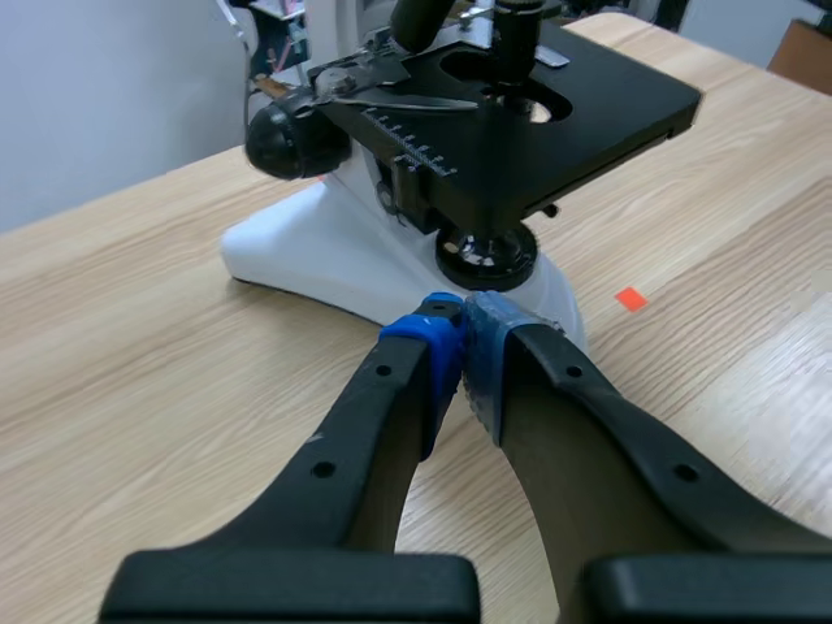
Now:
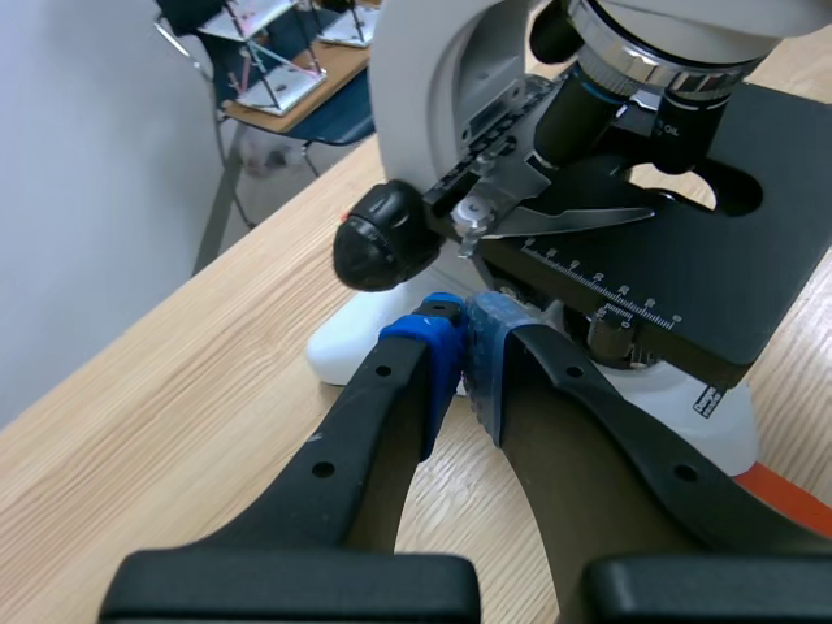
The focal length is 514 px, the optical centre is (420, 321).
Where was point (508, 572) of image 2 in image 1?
hidden
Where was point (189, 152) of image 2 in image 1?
[217, 117]
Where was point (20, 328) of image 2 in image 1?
[8, 229]
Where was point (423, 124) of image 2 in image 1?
[333, 24]
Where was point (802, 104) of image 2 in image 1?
[636, 66]
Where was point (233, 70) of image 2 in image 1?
[273, 48]
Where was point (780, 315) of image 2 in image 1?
[534, 182]
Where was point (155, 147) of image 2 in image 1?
[186, 102]
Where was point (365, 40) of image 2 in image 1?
hidden
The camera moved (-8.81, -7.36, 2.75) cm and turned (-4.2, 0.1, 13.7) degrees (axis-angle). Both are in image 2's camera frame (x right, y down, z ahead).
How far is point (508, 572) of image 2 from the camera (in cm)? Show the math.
Same point in image 1: hidden, so can't triangulate
Depth ≈ 30.0 cm
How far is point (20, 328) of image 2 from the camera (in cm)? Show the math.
Same point in image 1: (8, 229)
Lens distortion: small
With the camera's turn undone = (8, 229) rotated by (4.2, -0.1, -13.7) degrees = (-12, 292)
Parallax in y = 292 - 328 = -36 px
Pixels from centre = 292 - 321 = -29 px
Depth = (focal length · move down - pixels from centre · move ahead) / parallax = (514 · (-7.36) - (-29) · 2.75) / (-36) = (-3783.04 - (-79.75)) / (-36) = -3703.29 / (-36) = 102.9 cm
